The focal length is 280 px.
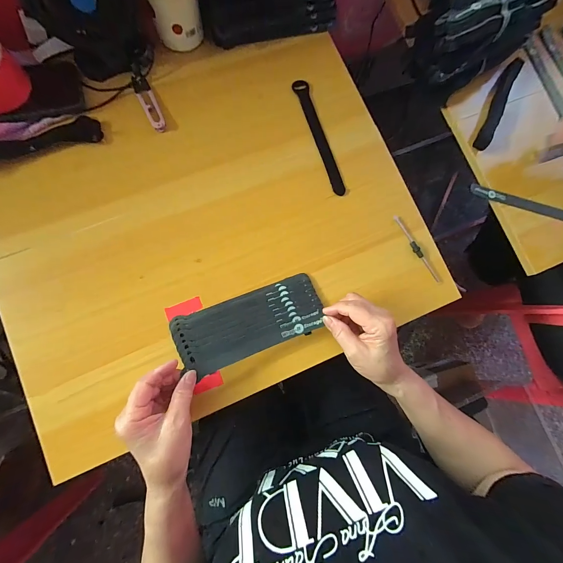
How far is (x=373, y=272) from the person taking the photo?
1.371 feet

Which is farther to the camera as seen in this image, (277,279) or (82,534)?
(82,534)

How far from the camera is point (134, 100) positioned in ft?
1.375

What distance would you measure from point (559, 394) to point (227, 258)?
34.21 inches

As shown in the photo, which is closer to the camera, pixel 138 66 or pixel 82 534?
pixel 138 66

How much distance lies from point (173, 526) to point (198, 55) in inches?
24.98

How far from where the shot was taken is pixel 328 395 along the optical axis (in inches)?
18.79

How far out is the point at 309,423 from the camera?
1.547 ft

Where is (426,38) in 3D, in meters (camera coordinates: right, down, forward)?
(0.233, -0.393, 0.451)

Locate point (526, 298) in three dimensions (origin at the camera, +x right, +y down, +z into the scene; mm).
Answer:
(563, 39, 643)

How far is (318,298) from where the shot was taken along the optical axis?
0.392 meters

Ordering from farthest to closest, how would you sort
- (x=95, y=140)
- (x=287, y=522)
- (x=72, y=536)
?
(x=72, y=536), (x=95, y=140), (x=287, y=522)

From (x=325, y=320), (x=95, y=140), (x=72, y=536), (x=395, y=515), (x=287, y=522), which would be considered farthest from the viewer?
(x=72, y=536)

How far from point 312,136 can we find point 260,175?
0.332 ft

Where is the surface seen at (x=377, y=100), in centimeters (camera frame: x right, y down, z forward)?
(34.2, -64.8, 100.1)

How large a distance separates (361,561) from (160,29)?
653 millimetres

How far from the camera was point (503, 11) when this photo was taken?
0.408 m

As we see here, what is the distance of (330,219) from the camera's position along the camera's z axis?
0.415 metres

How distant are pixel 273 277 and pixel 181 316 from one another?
0.135 metres

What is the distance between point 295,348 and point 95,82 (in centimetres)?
49.5

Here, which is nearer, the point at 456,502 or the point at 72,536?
the point at 456,502

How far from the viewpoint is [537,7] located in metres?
0.425

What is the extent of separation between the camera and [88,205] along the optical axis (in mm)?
402
